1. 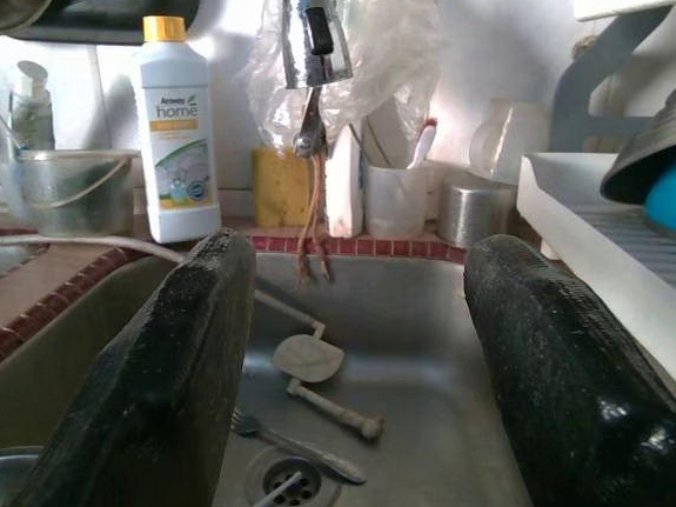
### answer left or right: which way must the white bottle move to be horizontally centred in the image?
right

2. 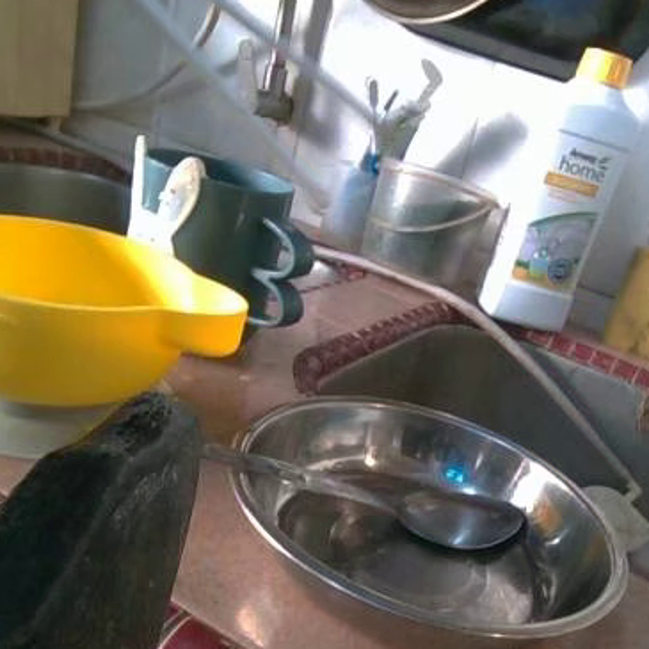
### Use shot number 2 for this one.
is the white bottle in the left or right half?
right

